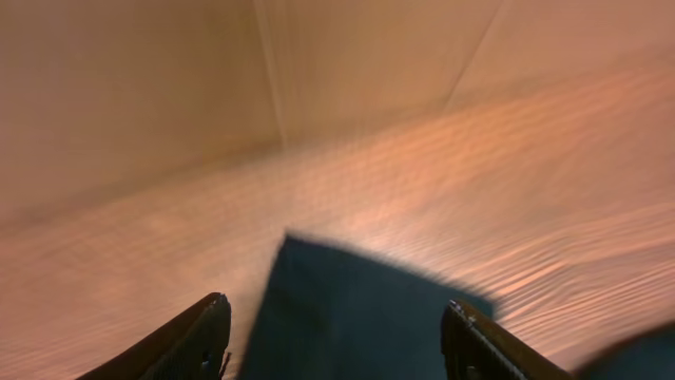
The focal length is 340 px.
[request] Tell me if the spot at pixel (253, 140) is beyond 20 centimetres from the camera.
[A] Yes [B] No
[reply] A
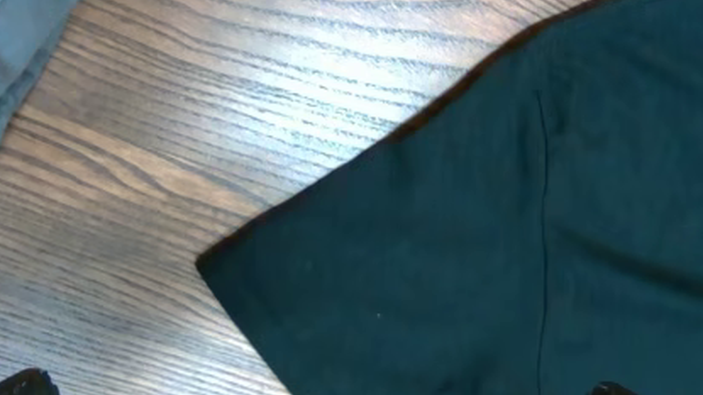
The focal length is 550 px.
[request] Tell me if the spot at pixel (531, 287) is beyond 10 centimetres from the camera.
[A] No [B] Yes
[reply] B
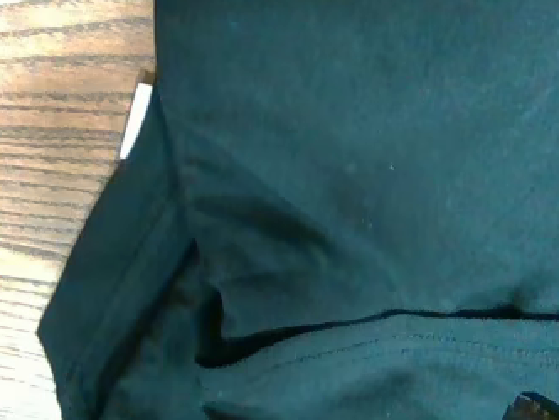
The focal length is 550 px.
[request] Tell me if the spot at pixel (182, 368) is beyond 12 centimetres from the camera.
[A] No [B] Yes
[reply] B
